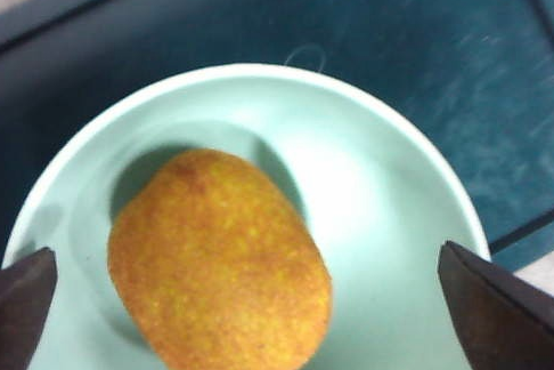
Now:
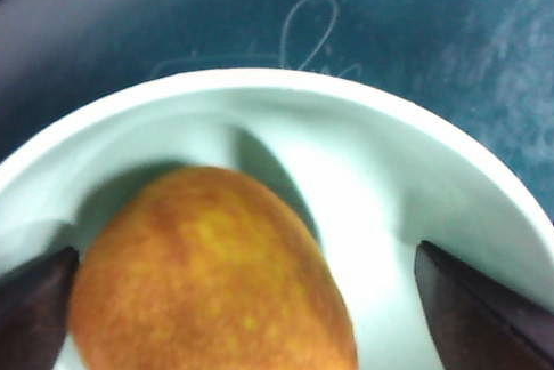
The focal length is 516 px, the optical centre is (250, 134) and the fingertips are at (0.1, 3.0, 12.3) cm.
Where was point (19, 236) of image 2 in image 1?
[68, 212]
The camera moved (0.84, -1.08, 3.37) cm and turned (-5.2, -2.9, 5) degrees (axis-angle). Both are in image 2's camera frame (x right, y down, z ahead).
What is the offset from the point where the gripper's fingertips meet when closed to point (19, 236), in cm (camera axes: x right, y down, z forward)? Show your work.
Match in image 1: (68, 212)
Lens distortion: small
Corrected for the turn = (68, 212) rotated by (5.2, 2.9, -5) degrees = (104, 178)
Disparity in x = 104 - 19 = 85 px
Pixels from centre = 104 - 250 = -146 px
Depth = (focal length * move right - pixels from centre * move ahead) / disparity = (516 * 0.84 - (-146) * 3.37) / 85 = (433.44 - (-492.02)) / 85 = 925.46 / 85 = 10.9 cm
Right of the camera = (x - centre x) * depth / focal length = (19 - 250) * 10.9 / 516 = -4.9 cm
Down from the camera = (y - centre y) * depth / focal length = (236 - 134) * 10.9 / 516 = 2.2 cm
From the fingertips = (right, down, depth) - fingertips = (-4.9, 2.2, 10.9) - (0.1, 3.0, 12.3) = (-5.0, -0.8, -1.4) cm
Between the fingers? maybe
